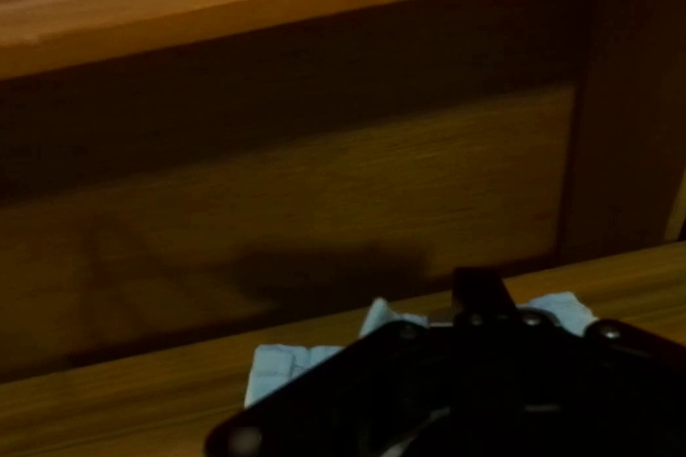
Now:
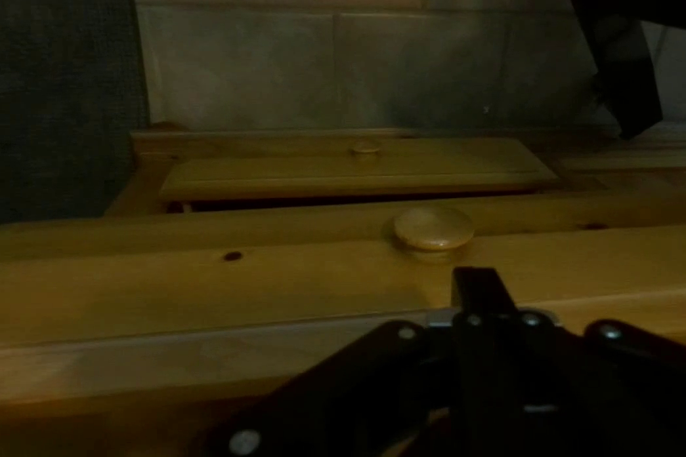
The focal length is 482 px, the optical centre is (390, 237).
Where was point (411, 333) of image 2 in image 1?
on the gripper
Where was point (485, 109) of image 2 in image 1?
out of view
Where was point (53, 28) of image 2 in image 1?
out of view
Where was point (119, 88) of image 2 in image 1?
out of view
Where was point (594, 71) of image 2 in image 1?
out of view
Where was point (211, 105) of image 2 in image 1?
out of view
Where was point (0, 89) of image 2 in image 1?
out of view
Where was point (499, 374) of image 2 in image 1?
on the gripper
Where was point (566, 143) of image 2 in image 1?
out of view
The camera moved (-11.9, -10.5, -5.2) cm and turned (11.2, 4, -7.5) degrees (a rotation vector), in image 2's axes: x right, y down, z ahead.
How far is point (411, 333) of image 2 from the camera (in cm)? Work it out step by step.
In image 1: it moves with the camera, so can't triangulate
Depth: about 11.9 cm
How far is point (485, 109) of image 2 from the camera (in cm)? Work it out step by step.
In image 1: out of view, so can't triangulate
Depth: about 93.2 cm
